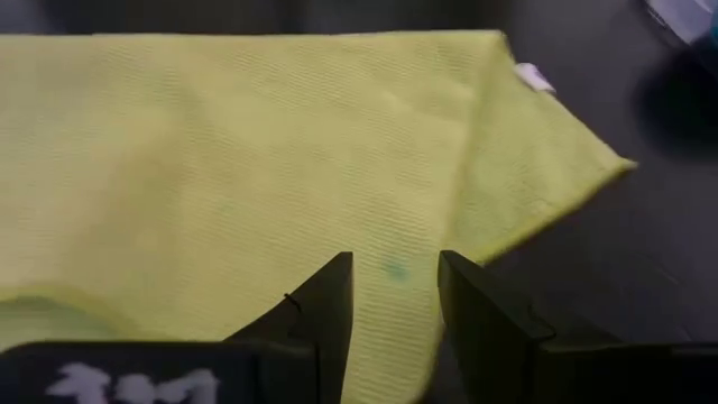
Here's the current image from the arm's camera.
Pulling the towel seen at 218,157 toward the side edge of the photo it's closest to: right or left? left
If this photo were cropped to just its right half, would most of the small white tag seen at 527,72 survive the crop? yes
